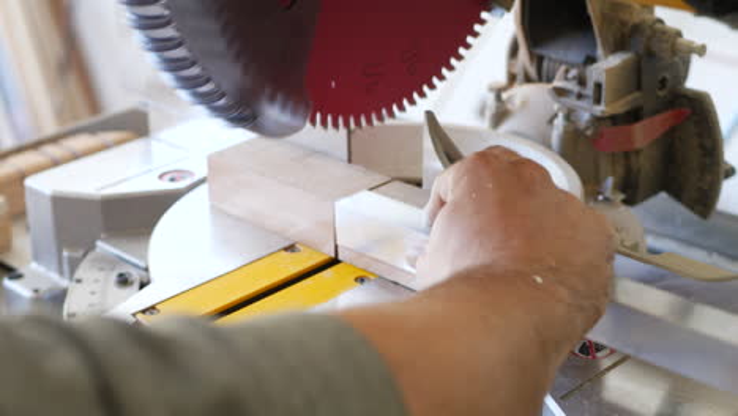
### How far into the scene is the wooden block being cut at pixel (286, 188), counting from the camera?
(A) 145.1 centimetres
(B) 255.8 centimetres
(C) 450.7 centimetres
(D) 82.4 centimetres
(D)

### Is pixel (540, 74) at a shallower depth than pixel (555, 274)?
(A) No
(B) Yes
(A)

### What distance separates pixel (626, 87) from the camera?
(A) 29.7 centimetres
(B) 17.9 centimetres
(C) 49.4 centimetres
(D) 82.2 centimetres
(D)

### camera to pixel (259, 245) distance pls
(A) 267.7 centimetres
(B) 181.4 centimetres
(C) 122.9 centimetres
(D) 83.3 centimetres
(D)

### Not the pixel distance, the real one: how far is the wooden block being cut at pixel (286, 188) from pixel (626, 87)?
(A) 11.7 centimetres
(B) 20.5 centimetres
(B)

